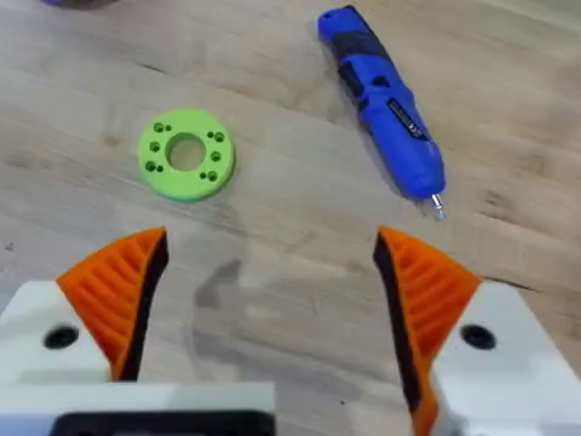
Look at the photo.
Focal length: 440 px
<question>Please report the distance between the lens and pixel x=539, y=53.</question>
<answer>484mm</answer>
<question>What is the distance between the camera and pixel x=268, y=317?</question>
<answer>410mm</answer>
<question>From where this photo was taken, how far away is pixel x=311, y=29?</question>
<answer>458mm</answer>
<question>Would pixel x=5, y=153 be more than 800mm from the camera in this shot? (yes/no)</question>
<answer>No</answer>
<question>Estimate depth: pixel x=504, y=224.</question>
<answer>450mm</answer>
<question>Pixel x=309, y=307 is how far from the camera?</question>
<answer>416mm</answer>
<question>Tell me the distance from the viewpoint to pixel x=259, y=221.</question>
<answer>422mm</answer>
